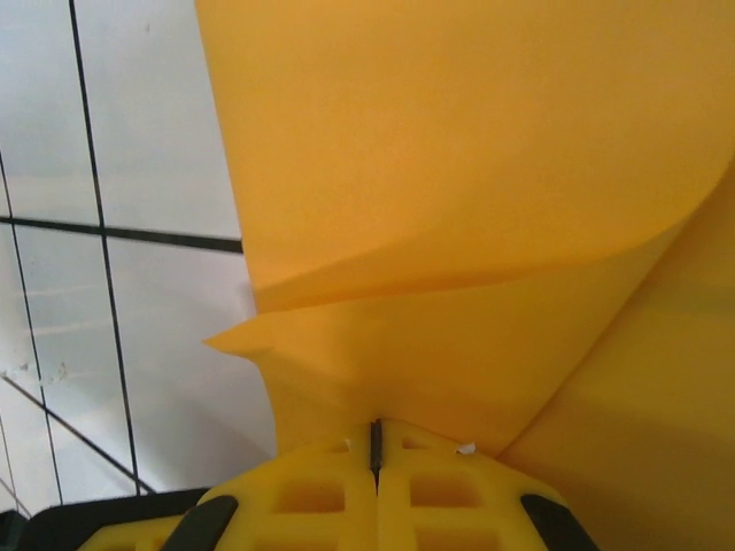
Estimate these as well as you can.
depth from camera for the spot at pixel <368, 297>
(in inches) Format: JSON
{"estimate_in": 3.6}
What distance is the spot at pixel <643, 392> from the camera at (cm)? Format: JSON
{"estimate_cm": 6.4}
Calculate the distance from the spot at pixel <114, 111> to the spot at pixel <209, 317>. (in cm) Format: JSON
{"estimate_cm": 7.3}
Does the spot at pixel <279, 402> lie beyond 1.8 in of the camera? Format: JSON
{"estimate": true}
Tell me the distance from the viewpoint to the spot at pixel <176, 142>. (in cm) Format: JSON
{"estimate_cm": 12.3}
